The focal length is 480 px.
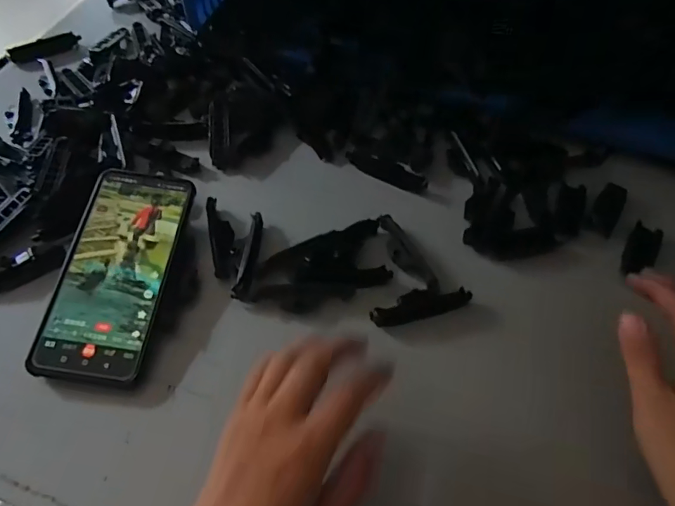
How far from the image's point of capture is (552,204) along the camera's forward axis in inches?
17.74

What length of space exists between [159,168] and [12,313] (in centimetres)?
17.4

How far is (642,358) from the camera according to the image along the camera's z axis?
302 millimetres

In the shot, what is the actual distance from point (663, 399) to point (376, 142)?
309 mm

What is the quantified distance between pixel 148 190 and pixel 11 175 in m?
0.15

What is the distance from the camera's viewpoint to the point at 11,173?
427mm

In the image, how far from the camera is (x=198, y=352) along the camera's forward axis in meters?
0.36

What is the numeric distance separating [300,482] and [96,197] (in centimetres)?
27.9

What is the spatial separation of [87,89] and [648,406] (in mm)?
543

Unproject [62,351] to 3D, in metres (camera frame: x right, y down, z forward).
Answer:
(-0.194, 0.070, 0.337)

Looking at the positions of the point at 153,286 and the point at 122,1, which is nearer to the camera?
the point at 153,286

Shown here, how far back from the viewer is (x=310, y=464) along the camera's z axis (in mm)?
252

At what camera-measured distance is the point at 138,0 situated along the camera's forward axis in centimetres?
61.4

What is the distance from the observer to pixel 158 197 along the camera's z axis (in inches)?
15.46

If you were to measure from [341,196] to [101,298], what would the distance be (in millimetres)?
227

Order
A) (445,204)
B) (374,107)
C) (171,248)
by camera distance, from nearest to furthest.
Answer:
(171,248) → (445,204) → (374,107)

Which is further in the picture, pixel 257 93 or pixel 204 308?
pixel 257 93

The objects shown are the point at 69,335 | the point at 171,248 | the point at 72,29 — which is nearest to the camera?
the point at 69,335

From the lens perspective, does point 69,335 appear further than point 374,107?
No

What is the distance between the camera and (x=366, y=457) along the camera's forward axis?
0.28 meters

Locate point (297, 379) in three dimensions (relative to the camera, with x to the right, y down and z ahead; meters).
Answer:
(-0.022, 0.069, 0.271)

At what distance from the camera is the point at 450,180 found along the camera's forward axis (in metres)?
0.47

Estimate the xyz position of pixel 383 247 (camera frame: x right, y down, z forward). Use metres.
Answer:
(0.039, -0.005, 0.414)
